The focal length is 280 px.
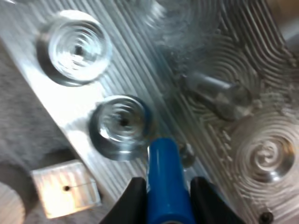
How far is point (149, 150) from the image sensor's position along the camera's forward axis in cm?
14.2

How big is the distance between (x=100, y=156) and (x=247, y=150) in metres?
0.090

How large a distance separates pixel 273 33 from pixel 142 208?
0.125 meters

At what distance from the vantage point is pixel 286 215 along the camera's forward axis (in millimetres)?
189

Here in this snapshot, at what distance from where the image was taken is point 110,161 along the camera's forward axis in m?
0.172

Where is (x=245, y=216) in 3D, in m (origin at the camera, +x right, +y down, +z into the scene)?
(0.060, 0.065, 0.186)

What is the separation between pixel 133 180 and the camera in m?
0.103

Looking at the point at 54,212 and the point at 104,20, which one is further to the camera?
the point at 54,212

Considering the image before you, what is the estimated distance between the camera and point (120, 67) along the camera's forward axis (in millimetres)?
160

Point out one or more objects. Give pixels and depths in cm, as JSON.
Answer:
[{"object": "pockets", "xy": [121, 122], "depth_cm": 17.0}]

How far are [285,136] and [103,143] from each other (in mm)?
111

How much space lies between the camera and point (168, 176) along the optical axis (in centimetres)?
10.8

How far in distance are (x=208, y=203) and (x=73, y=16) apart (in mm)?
120

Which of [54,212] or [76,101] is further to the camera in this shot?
[54,212]

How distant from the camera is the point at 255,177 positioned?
0.180 metres

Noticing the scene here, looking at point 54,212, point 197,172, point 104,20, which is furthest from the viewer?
point 54,212

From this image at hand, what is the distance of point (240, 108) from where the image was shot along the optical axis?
125 mm

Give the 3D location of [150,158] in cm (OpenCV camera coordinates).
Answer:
(-0.1, 2.0, 13.2)
